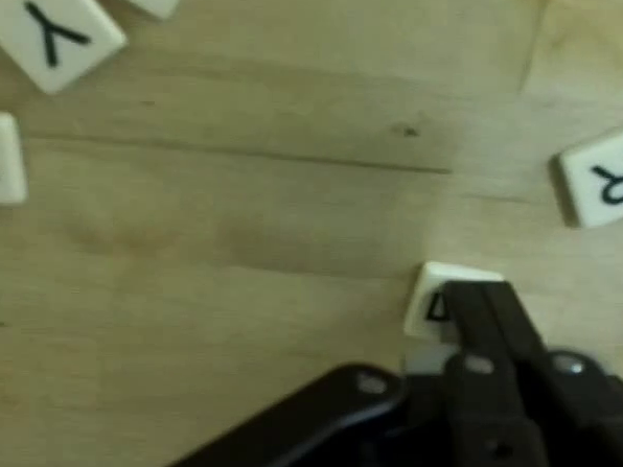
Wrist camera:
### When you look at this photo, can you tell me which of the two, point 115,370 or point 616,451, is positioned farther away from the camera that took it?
point 115,370

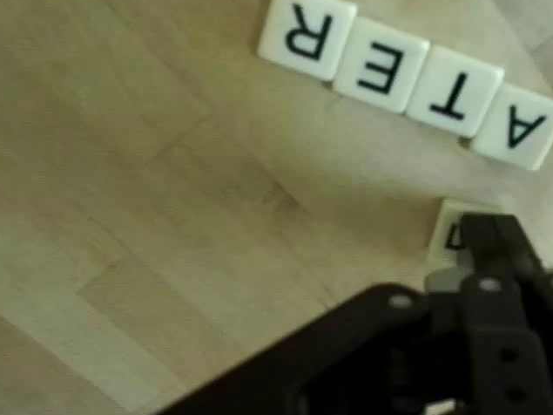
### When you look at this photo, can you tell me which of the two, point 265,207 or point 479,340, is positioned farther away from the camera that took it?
point 265,207

